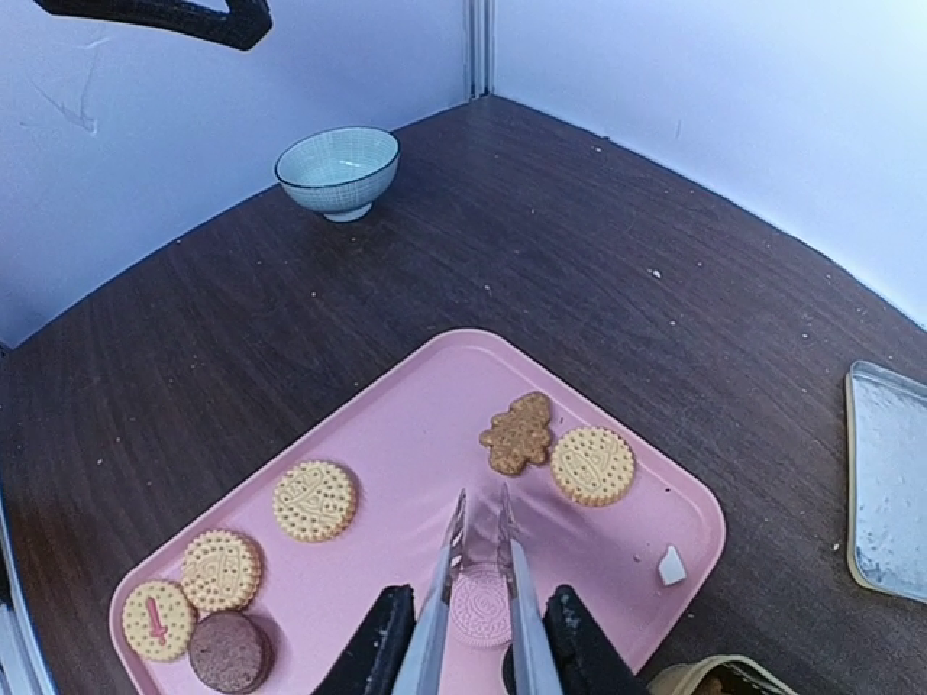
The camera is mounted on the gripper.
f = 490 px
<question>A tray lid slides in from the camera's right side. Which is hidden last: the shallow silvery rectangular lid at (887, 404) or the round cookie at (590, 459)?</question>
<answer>the round cookie</answer>
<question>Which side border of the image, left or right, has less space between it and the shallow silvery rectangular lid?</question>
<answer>right</answer>
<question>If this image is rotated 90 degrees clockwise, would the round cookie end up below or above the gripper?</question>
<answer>below</answer>
